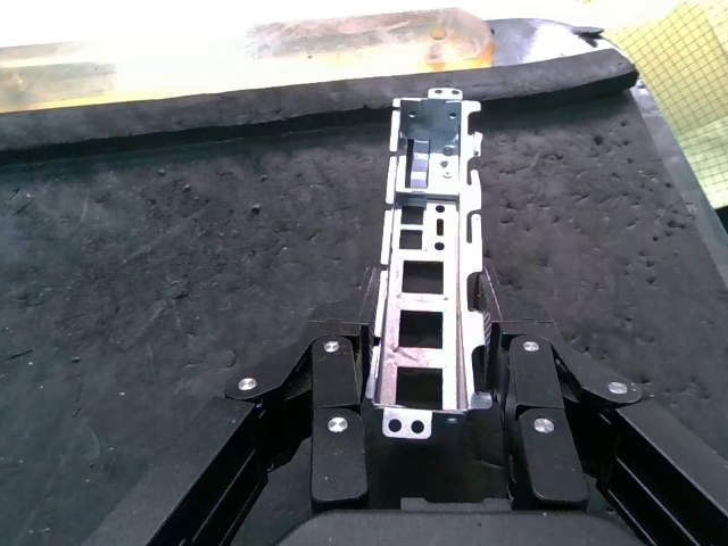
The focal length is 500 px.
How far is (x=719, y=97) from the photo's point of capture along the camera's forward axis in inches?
10.92

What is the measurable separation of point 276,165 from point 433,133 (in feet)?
0.227

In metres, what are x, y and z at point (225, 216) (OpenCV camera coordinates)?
(-0.054, -0.022, 0.201)

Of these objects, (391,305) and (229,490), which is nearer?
(229,490)

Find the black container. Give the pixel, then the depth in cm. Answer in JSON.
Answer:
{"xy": [121, 295], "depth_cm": 18.7}

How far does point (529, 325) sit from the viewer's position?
0.400 feet

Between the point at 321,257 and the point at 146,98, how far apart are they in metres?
0.115

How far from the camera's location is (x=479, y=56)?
235 mm

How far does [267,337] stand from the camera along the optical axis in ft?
0.579

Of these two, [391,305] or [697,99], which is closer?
[391,305]

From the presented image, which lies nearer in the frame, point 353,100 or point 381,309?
point 381,309

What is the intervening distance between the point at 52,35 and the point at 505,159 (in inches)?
8.94

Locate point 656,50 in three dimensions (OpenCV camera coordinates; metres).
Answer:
(0.177, -0.135, 0.286)

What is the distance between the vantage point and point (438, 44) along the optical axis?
0.240 m

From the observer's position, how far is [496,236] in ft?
0.634

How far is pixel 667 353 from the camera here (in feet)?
0.550

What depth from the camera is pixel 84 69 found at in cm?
23.4

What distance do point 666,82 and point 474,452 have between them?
26.6cm
